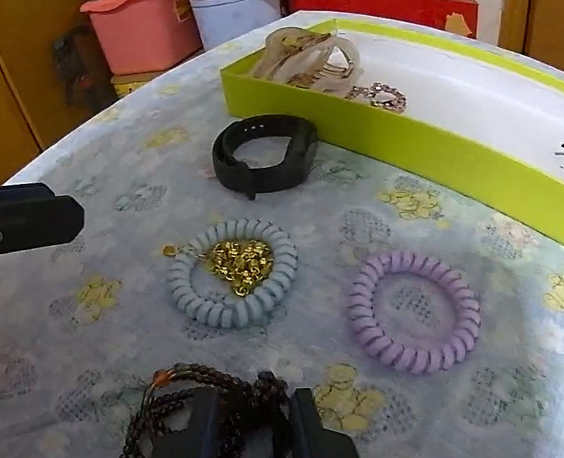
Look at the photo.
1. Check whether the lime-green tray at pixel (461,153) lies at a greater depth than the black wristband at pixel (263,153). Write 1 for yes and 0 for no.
0
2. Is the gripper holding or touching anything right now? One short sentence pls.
It doesn't look like it's holding anything, but its fingertips are over the dark beaded strands, so I can't tell if they're touching.
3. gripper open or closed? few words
Open, gap between the fingers
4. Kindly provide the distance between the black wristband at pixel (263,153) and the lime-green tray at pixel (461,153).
10.8 cm or so.
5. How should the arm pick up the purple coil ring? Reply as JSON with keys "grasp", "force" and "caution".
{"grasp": "pinch one side of the band, with one finger inside the ring and one outside", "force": "light", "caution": "it looks springy, so don't squash or stretch it"}
